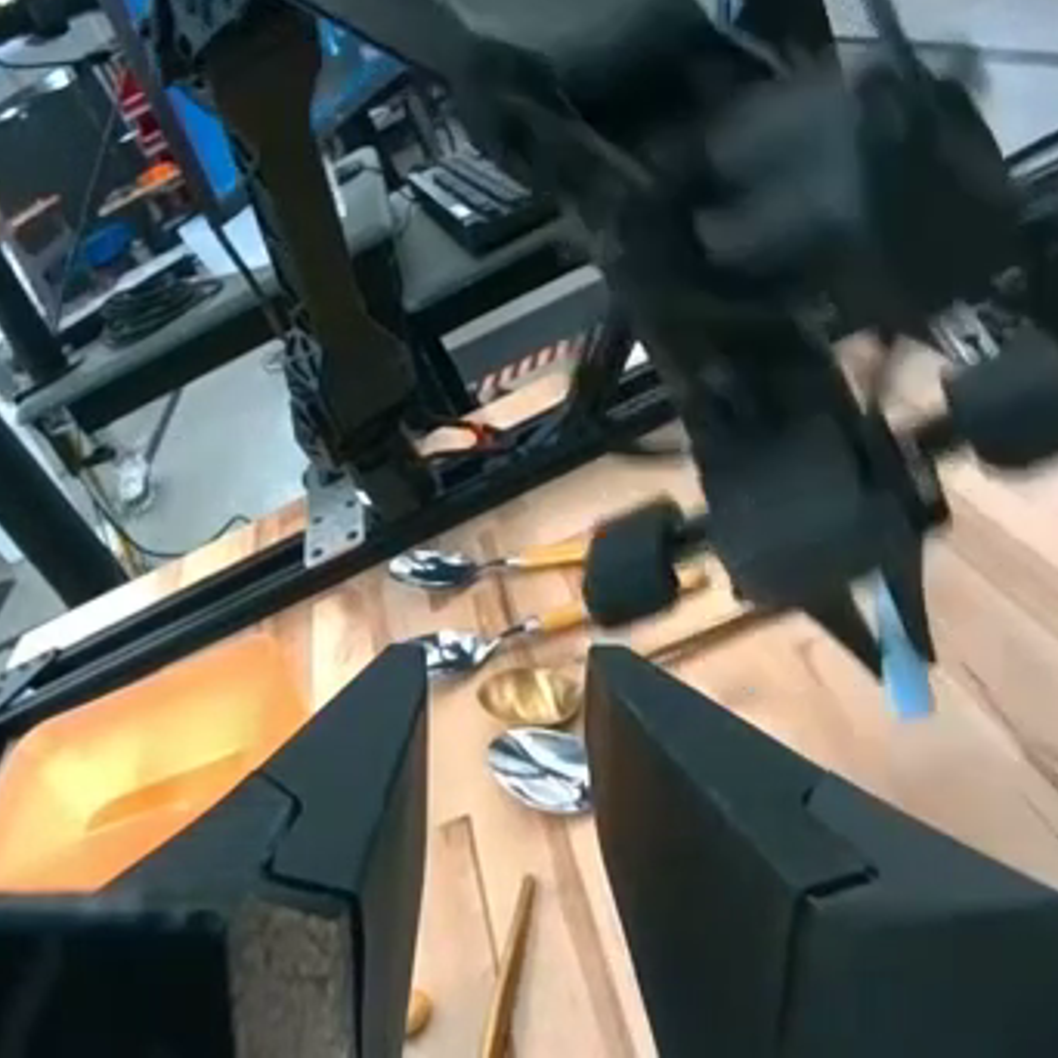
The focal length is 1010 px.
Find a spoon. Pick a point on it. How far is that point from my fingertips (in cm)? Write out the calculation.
Where the fingertips would meet: pixel (510, 685), depth ~ 11.0 cm
Spoon: pixel (542, 774), depth ~ 46.7 cm
Forward = object depth - fingertip depth = 46.7 - 11.0 = 35.7 cm
Right of the fingertips ~ 4.8 cm
Down from the fingertips ~ 10.4 cm
Straight-line distance = sqrt(forward**2 + right**2 + down**2) = sqrt(35.7**2 + 4.8**2 + 10.4**2) = 37.5 cm
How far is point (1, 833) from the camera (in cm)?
57.3
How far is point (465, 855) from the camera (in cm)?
46.7
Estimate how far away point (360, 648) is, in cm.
65.7
